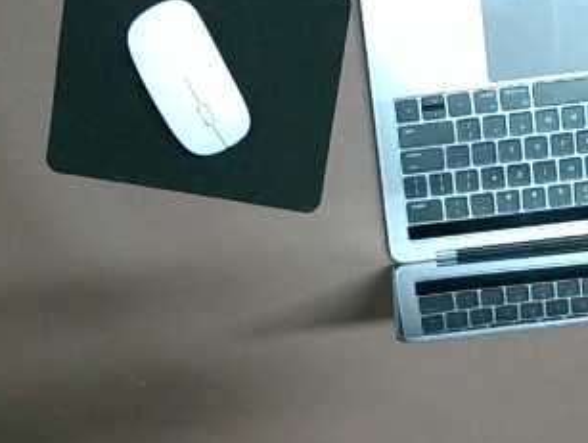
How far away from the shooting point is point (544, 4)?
0.508 meters

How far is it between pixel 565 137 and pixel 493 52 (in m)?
0.080

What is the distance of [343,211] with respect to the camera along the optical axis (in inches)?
21.65

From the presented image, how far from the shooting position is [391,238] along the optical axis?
54.4 centimetres

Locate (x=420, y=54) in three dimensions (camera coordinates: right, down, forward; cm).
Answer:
(9.0, -11.8, 52.1)

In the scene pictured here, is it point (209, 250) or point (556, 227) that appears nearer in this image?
point (556, 227)

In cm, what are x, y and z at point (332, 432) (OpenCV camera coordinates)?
(3.0, 16.3, 57.6)

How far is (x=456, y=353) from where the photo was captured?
1.827 feet

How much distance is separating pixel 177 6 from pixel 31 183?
173 millimetres

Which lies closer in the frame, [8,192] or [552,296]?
[552,296]

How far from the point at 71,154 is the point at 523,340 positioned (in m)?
0.366

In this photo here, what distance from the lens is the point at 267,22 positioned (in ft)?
1.753

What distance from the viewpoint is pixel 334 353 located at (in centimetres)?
56.7

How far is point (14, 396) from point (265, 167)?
26.9 centimetres

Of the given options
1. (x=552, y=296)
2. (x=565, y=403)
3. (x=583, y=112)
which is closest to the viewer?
(x=552, y=296)

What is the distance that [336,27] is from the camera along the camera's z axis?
0.530m

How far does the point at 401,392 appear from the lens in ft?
1.856
